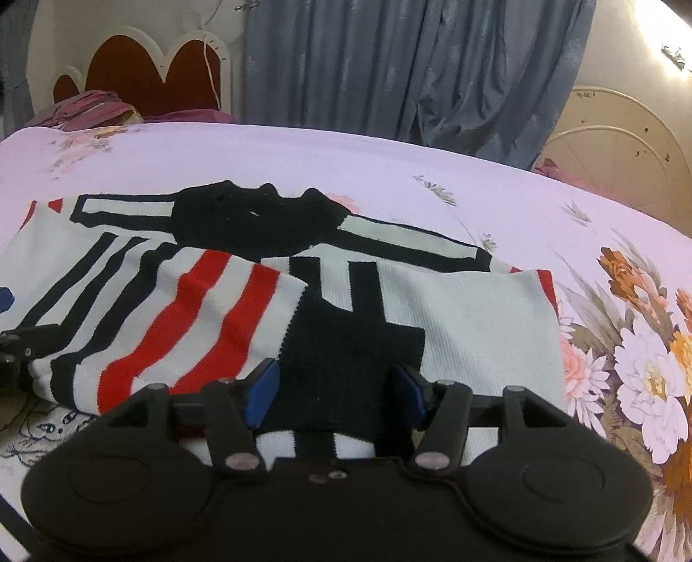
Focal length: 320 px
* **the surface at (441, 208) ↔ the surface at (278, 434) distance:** 25cm
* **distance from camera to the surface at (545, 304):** 19cm
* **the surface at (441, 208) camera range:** 29cm
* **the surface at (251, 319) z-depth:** 17cm
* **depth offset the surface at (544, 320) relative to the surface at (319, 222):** -6cm
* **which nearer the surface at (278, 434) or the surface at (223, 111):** The surface at (278, 434)
